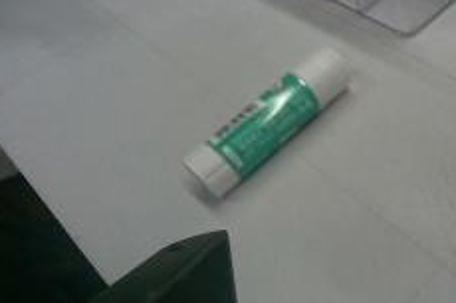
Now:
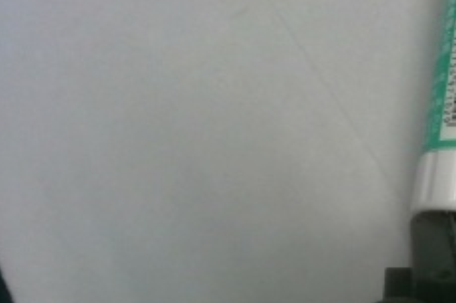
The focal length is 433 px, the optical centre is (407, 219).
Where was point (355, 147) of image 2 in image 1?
[291, 159]
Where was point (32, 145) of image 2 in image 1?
[107, 209]
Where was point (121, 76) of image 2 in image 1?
[154, 162]
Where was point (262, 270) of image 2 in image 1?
[251, 230]
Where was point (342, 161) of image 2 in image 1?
[285, 167]
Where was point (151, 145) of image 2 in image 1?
[177, 190]
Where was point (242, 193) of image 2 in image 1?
[233, 197]
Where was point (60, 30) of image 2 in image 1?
[115, 151]
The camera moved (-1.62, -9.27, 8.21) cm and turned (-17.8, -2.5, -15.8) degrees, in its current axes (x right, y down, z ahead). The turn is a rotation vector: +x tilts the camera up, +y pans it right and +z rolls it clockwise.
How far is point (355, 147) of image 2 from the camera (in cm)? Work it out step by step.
In image 1: (291, 159)
Lens distortion: small
Without the rotation = (291, 159) rotated by (17.8, 2.5, 15.8) degrees = (342, -17)
Disparity in y = -17 - 147 = -164 px
Pixels from centre = -17 - 219 = -236 px
Depth = (focal length · move down - pixels from centre · move ahead) / disparity = (433 · (-9.27) - (-236) · 8.21) / (-164) = (-4013.91 - (-1937.56)) / (-164) = -2076.35 / (-164) = 12.7 cm
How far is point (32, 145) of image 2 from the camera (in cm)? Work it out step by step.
In image 1: (107, 209)
Lens distortion: small
Without the rotation = (107, 209) rotated by (17.8, 2.5, 15.8) degrees = (143, -13)
Disparity in y = -13 - 145 = -158 px
Pixels from centre = -13 - 219 = -232 px
Depth = (focal length · move down - pixels from centre · move ahead) / disparity = (433 · (-9.27) - (-232) · 8.21) / (-158) = (-4013.91 - (-1904.72)) / (-158) = -2109.19 / (-158) = 13.3 cm
